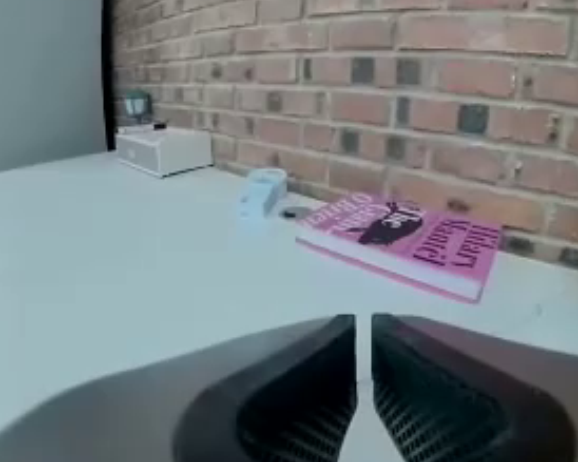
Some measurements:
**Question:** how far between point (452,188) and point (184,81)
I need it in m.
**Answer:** Roughly 0.689 m.

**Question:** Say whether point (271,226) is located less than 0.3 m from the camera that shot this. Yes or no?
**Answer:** No.

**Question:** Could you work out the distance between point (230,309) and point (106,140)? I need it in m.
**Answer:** Roughly 1.133 m.

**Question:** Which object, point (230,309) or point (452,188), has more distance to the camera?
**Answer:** Point (452,188).

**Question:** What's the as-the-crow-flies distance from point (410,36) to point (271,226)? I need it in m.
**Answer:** Roughly 0.341 m.

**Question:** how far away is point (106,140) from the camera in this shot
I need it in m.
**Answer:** Roughly 1.153 m.

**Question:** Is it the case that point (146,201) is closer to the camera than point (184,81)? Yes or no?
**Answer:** Yes.

